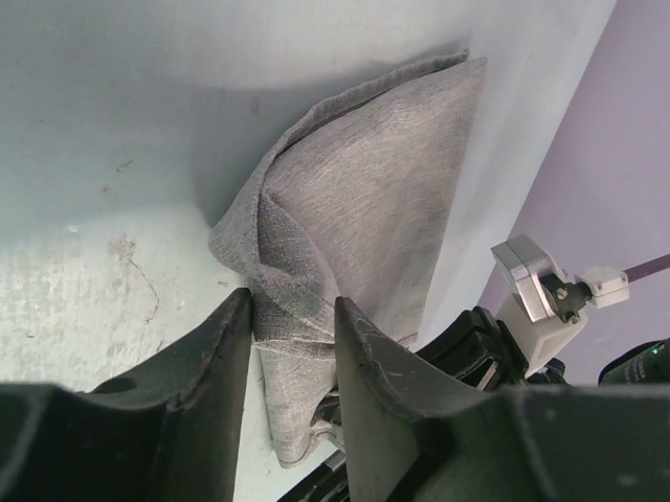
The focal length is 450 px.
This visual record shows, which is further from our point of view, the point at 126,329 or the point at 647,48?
the point at 647,48

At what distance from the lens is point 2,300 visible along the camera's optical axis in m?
0.120

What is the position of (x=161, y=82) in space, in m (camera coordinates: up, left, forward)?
(0.051, 0.053, 0.132)

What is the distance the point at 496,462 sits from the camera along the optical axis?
0.037m

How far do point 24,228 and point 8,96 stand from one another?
3.6 cm

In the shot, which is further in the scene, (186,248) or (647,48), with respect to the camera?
(647,48)

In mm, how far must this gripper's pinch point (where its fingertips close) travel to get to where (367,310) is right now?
177

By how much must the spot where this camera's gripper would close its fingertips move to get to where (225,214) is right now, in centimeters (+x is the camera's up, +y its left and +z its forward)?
(3.2, 2.8, 2.3)

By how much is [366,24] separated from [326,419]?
9.41 inches

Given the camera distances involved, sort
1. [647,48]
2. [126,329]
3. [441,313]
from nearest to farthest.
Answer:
[126,329] → [441,313] → [647,48]

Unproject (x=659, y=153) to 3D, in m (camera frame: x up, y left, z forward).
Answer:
(0.121, -0.397, 0.585)

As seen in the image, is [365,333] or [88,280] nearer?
[365,333]

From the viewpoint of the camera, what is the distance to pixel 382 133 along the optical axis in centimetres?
22.6

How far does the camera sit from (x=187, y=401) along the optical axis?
0.064 m

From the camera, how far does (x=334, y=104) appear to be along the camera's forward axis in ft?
0.668

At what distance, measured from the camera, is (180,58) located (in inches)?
5.27

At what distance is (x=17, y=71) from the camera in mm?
101

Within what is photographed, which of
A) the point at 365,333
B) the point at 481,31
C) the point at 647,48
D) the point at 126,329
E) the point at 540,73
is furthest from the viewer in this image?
the point at 647,48

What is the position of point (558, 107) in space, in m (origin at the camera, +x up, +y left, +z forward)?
(0.174, -0.268, 0.564)

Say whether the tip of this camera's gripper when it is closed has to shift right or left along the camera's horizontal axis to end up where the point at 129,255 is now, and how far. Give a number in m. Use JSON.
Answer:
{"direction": "left", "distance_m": 0.057}

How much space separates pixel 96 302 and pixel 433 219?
242mm

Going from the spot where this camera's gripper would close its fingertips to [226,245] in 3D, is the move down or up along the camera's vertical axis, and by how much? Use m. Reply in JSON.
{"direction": "up", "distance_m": 0.020}

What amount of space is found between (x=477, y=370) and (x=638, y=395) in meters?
0.250

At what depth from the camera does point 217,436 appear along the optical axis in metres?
0.079

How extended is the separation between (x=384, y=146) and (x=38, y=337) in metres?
0.176

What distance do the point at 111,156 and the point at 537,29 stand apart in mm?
378

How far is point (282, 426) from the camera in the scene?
28.5 centimetres
